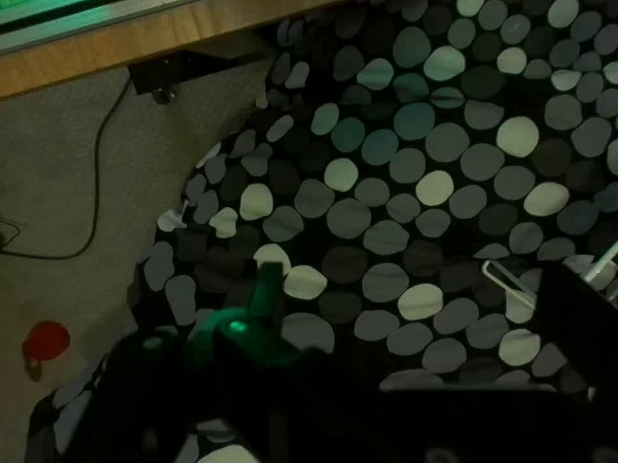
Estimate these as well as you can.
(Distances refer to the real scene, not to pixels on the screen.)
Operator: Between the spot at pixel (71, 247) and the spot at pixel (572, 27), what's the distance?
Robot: Straight-line distance, the spot at pixel (71, 247) to the spot at pixel (572, 27): 56.7 in.
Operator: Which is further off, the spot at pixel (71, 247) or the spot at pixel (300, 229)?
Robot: In terms of distance to the camera, between the spot at pixel (71, 247) and the spot at pixel (300, 229) the larger belongs to the spot at pixel (71, 247).
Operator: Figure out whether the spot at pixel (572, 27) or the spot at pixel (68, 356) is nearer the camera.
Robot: From the camera's viewpoint, the closer of the spot at pixel (68, 356) and the spot at pixel (572, 27) is the spot at pixel (572, 27).
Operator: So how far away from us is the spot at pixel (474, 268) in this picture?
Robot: From the look of it, the spot at pixel (474, 268) is 22.2 in from the camera.
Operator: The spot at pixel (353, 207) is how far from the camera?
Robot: Along the camera's viewing axis, the spot at pixel (353, 207) is 22.2 in out.
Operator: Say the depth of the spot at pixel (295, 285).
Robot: In camera coordinates, the spot at pixel (295, 285) has a depth of 23.1 in.
